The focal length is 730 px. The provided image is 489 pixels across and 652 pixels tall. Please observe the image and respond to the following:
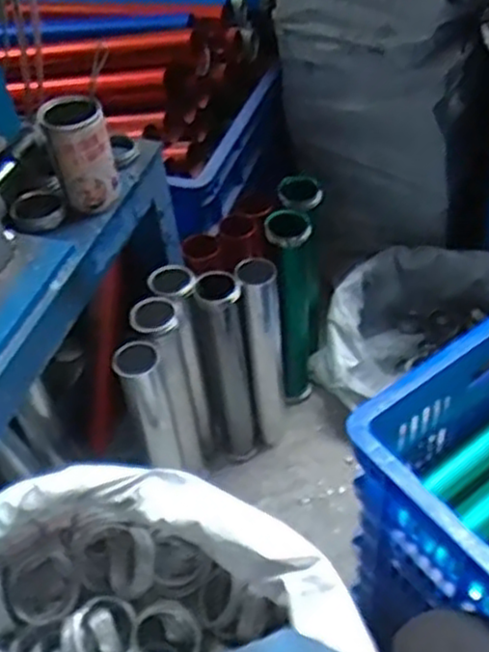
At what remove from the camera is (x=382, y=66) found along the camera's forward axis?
1086 millimetres

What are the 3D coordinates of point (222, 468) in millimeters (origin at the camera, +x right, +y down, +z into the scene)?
(-34, 224, 1171)

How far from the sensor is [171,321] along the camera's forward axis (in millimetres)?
895

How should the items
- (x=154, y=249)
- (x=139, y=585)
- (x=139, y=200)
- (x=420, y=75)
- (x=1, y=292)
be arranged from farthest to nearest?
(x=420, y=75) → (x=154, y=249) → (x=139, y=200) → (x=1, y=292) → (x=139, y=585)

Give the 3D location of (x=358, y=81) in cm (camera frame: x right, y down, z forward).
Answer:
(17.6, -37.8, 111.6)

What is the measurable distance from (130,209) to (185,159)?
24.1 cm

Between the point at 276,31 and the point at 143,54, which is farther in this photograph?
the point at 276,31

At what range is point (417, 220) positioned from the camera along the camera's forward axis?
1.214m

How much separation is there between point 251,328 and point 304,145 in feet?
1.250

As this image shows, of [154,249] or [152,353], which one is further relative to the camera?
[154,249]

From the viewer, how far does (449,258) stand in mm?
1182

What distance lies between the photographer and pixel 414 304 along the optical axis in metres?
1.260

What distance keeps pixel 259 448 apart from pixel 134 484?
58.1 centimetres

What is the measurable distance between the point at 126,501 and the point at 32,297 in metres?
0.233

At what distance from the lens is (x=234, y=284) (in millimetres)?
924

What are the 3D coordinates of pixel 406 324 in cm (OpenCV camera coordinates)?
(27.6, -0.3, 124.1)

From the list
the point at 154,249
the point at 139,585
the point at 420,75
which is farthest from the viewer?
the point at 420,75

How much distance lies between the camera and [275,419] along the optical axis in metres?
1.124

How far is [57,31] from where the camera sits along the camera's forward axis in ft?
3.528

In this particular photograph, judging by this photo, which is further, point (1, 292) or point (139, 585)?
point (1, 292)

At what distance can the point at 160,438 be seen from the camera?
945mm

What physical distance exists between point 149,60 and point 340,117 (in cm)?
31.3

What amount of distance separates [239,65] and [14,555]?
80.8 cm
